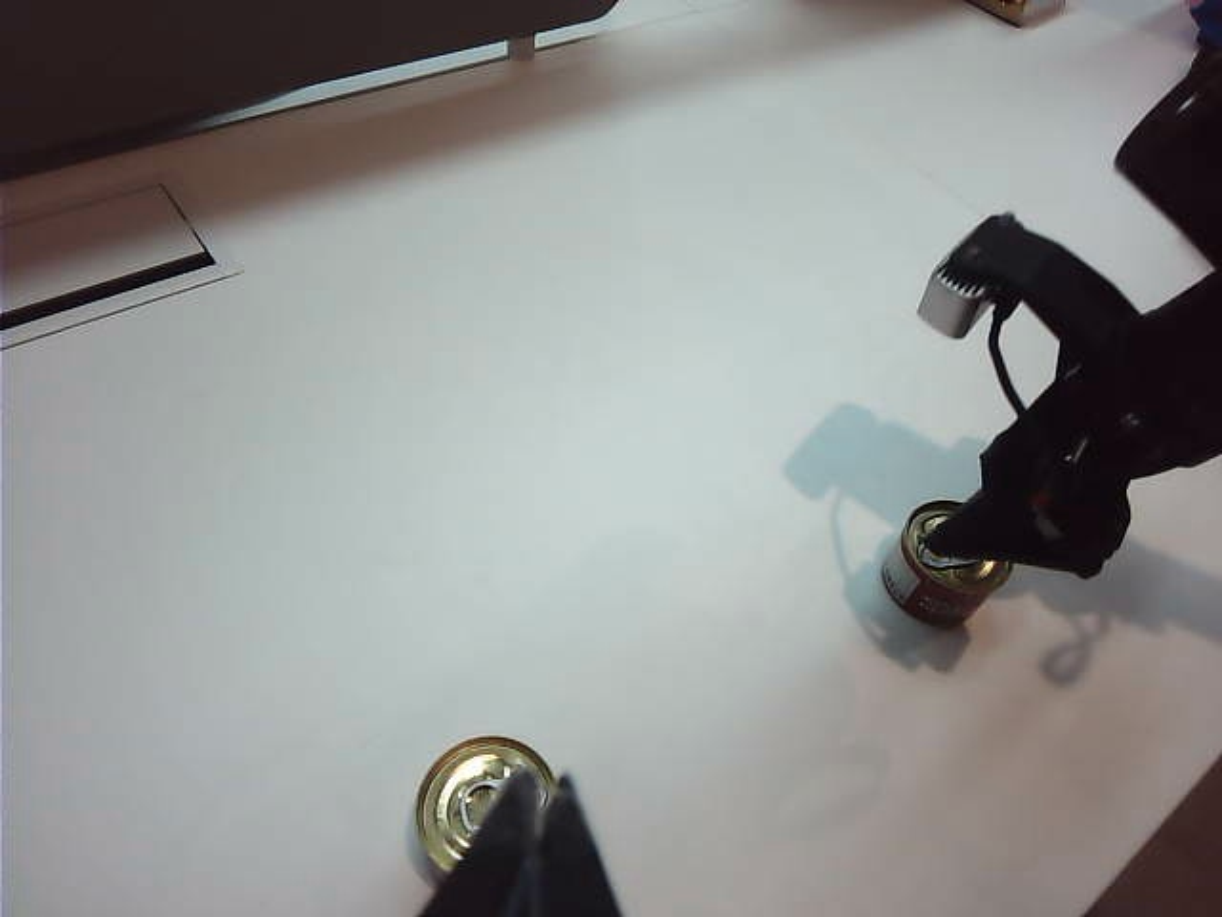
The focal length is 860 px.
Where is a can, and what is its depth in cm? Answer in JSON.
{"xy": [940, 591], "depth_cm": 42.8}
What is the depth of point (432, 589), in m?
0.429
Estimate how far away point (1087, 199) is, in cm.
72.5
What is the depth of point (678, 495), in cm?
48.4
